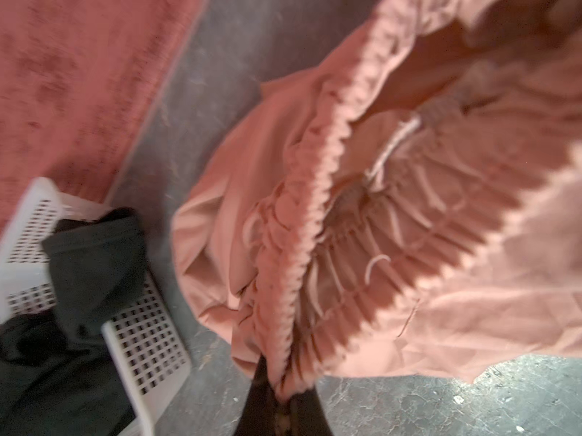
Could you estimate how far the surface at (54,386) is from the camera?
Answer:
Seen from the camera, the surface at (54,386) lies at a depth of 0.328 meters.
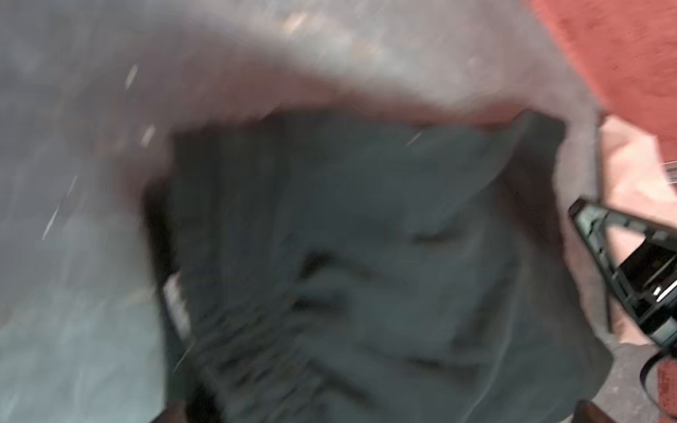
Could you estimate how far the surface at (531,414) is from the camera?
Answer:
Seen from the camera, the surface at (531,414) lies at a depth of 0.359 meters.
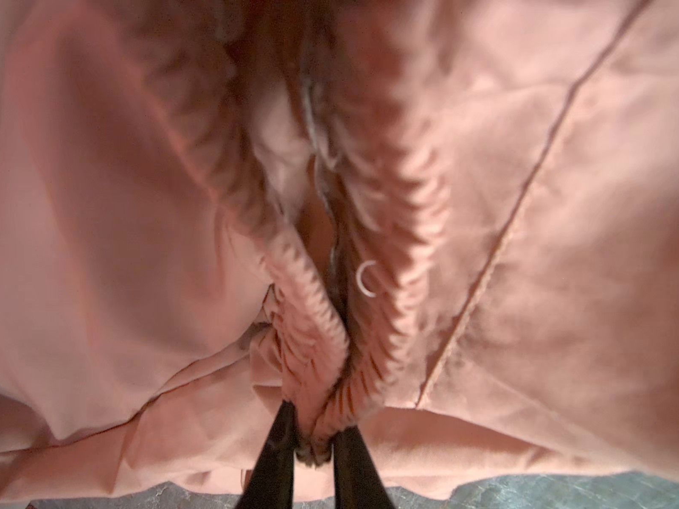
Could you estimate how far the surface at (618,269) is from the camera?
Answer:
Seen from the camera, the surface at (618,269) lies at a depth of 0.070 meters.
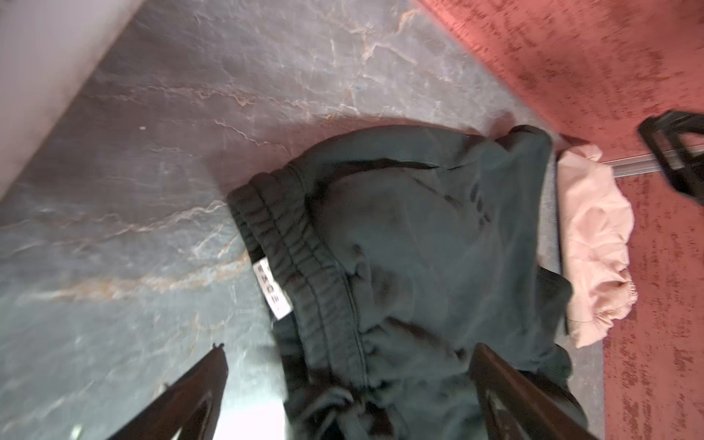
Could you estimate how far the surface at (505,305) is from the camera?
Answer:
Seen from the camera, the surface at (505,305) lies at a depth of 0.312 meters.
